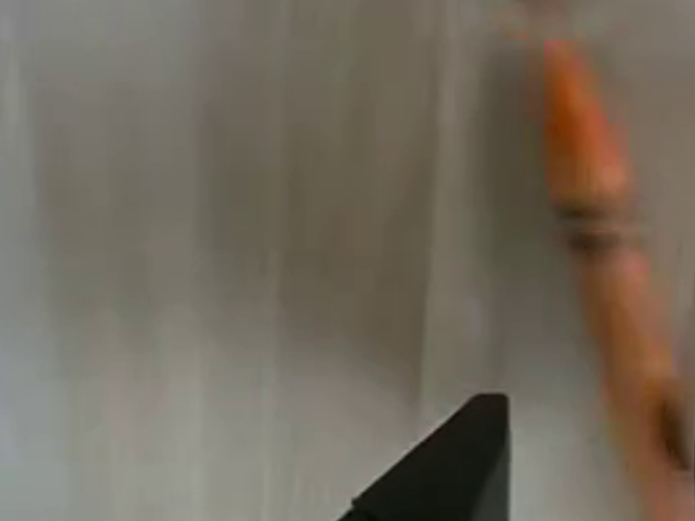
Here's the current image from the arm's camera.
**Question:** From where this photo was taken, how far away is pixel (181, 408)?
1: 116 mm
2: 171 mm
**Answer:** 1

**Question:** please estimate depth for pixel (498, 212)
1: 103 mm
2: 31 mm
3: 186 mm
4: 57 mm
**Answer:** 1

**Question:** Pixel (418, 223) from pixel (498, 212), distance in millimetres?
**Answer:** 10 mm.

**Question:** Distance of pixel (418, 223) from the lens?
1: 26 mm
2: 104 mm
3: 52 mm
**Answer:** 2

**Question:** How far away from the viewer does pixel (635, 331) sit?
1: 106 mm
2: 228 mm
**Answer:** 1

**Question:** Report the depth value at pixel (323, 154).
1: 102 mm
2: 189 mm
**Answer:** 1

